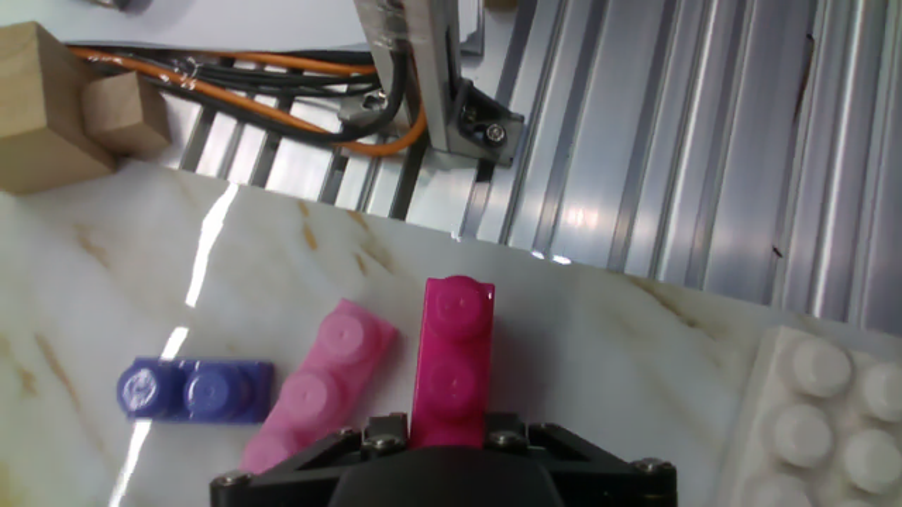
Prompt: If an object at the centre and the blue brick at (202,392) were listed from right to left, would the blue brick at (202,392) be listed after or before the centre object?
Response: After

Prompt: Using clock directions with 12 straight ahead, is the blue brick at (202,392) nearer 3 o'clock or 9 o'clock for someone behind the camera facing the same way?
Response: 9 o'clock

